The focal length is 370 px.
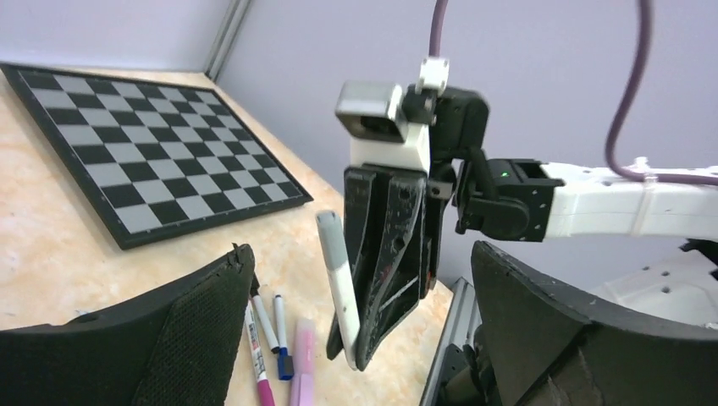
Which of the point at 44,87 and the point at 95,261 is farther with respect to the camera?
the point at 44,87

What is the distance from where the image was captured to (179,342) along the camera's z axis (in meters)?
0.09

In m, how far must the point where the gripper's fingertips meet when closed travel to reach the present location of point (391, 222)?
0.10

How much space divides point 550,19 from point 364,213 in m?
0.54

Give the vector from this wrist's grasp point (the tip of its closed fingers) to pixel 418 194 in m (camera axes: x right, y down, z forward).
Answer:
(0.035, -0.025, 0.088)

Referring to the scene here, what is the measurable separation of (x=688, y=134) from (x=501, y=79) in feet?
0.95

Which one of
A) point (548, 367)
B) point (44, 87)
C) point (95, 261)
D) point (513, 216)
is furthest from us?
point (44, 87)

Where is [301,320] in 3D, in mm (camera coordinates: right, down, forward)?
(-78, 145, 451)

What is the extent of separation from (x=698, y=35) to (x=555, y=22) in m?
0.19

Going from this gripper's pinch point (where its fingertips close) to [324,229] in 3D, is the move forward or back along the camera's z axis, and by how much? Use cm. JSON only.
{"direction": "forward", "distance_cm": 2.7}

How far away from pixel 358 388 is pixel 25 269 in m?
0.35

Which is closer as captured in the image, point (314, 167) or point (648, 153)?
point (648, 153)

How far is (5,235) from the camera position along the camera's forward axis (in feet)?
1.09

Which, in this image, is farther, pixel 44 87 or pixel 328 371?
pixel 44 87

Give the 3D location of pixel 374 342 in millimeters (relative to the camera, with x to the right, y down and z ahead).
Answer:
(6, 90, 236)

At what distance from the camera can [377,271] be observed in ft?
0.79

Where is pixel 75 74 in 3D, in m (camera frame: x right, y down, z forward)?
(-0.412, -0.183, 0.515)

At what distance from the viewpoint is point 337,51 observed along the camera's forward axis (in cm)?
73.1

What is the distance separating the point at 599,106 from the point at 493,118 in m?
0.16

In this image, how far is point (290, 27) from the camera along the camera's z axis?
0.75 meters

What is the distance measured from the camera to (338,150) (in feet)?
2.60

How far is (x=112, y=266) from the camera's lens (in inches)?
14.54

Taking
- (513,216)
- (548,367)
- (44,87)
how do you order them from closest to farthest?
(548,367) < (513,216) < (44,87)

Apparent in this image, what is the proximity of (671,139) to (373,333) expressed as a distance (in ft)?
1.97

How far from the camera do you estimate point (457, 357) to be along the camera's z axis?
1.836ft

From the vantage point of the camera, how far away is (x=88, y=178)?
1.326ft

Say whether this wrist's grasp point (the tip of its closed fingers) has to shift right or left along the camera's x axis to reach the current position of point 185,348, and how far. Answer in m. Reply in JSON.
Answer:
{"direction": "left", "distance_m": 0.044}
